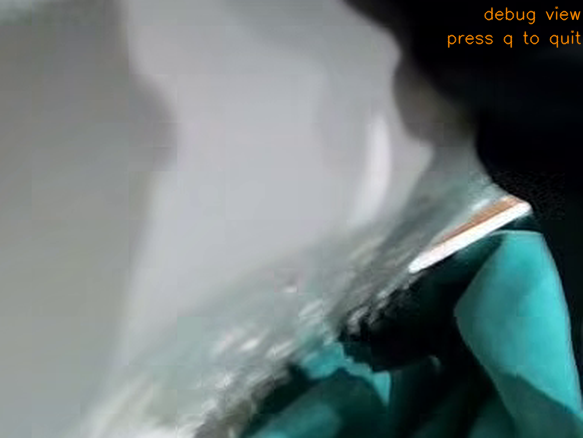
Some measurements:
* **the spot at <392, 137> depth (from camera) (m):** 0.065
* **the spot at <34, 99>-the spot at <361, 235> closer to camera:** spot at <34, 99>
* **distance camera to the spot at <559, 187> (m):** 0.059
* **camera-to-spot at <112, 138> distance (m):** 0.043
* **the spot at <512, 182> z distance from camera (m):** 0.068
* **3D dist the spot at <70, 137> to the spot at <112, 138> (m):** 0.003
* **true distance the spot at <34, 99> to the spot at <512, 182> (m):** 0.060
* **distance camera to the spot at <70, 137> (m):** 0.042
